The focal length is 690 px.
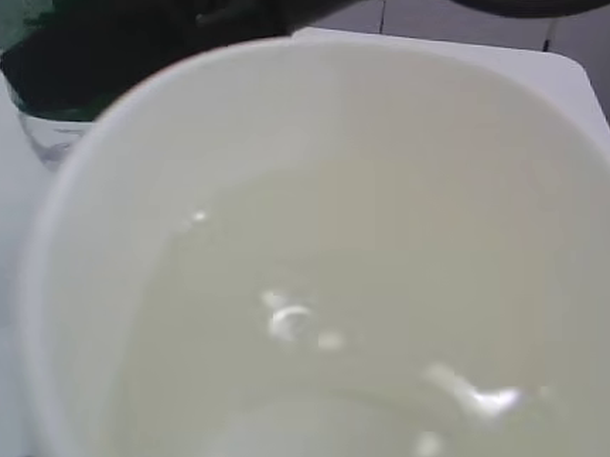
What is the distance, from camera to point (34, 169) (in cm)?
41.9

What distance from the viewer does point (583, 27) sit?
1.552 m

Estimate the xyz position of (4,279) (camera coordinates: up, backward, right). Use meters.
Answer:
(-0.024, -0.342, -0.145)

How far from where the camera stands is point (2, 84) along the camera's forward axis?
497 millimetres

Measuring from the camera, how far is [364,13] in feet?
5.005

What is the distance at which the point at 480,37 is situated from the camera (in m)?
1.548

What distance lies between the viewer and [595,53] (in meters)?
1.596

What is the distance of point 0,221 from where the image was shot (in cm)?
37.8

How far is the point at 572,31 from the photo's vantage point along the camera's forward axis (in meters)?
1.558

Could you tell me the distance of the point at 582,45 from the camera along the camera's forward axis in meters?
1.583
